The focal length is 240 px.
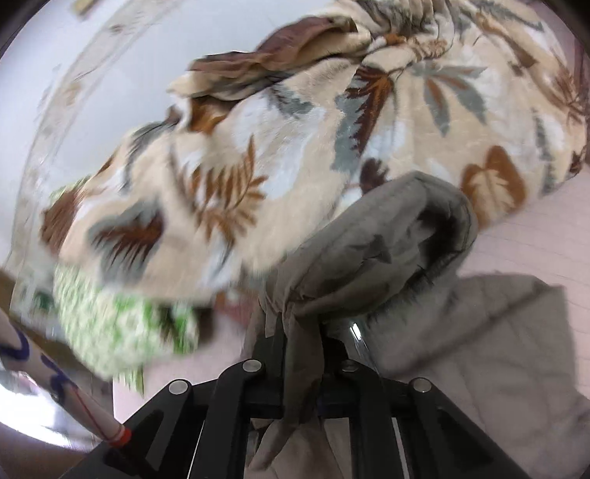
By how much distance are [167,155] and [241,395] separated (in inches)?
12.62

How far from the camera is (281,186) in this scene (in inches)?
10.28

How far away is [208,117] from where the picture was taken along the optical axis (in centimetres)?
29.7

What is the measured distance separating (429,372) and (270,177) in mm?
276

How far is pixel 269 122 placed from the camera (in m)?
0.251

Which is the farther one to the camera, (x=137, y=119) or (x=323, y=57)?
(x=137, y=119)

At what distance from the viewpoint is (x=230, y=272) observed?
262mm

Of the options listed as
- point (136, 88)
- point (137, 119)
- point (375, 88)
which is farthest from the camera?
point (137, 119)

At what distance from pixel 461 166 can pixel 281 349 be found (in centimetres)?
27.0

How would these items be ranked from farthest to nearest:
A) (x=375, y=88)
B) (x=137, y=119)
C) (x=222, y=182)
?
1. (x=137, y=119)
2. (x=222, y=182)
3. (x=375, y=88)

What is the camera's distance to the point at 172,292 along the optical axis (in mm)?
254

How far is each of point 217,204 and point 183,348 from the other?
0.200 meters

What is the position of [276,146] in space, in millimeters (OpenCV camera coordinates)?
(-22, -106, 257)

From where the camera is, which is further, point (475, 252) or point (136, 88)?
point (136, 88)

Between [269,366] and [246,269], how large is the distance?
195 mm

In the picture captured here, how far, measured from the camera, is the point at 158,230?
25.9 cm

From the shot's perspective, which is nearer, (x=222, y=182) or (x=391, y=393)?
(x=391, y=393)

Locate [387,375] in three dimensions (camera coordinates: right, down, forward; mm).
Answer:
(100, 143, 210)

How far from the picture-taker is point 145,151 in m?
0.299

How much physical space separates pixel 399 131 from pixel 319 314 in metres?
0.216

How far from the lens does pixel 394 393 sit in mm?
61

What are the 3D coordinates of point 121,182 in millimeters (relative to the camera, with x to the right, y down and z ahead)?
(-285, -99, 308)

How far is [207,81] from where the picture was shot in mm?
273
